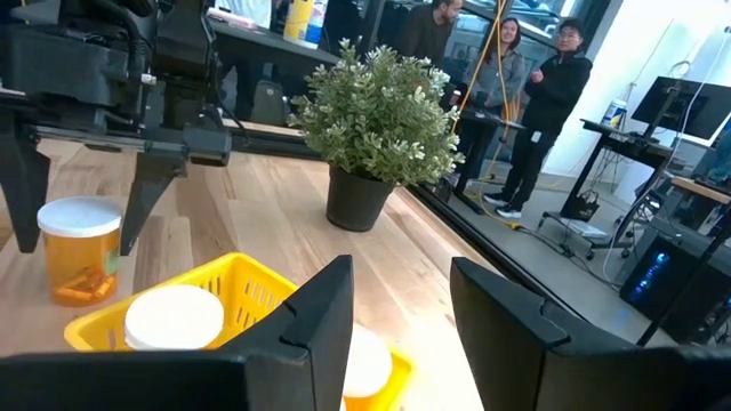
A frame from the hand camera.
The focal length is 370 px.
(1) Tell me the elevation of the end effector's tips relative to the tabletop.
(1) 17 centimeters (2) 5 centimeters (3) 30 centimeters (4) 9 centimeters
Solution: (1)
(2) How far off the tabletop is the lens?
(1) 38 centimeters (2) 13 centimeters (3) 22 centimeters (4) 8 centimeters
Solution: (3)
